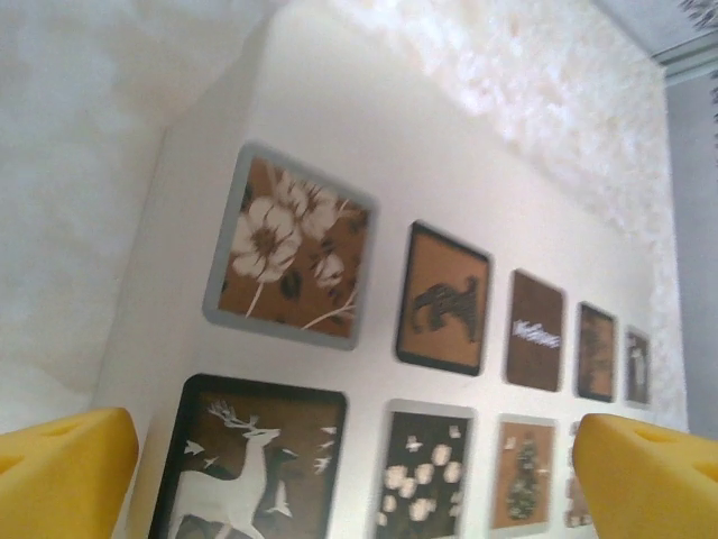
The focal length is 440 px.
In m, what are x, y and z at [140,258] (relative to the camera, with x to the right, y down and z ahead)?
(-0.067, -0.005, 0.140)

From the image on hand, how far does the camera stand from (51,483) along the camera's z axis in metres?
0.069

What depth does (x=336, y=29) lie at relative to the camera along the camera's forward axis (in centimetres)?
11.0

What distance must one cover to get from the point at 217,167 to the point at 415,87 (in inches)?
2.54

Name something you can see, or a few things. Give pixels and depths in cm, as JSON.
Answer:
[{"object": "box", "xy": [337, 146], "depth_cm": 10.7}]

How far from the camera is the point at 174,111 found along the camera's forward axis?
0.166 metres

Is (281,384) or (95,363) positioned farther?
(95,363)

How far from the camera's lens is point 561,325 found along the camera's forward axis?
0.559 feet

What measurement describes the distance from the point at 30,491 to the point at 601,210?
45.9cm

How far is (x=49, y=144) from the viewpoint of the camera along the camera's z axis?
140 mm

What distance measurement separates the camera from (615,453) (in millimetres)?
81

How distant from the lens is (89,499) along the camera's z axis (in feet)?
0.260

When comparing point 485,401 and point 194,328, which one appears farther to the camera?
point 485,401

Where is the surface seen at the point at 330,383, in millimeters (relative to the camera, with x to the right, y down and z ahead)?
(-5, 25, 101)

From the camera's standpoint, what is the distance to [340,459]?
0.102 m

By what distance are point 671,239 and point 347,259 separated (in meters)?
0.595

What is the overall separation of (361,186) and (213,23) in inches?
4.73

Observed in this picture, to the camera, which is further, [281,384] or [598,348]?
[598,348]
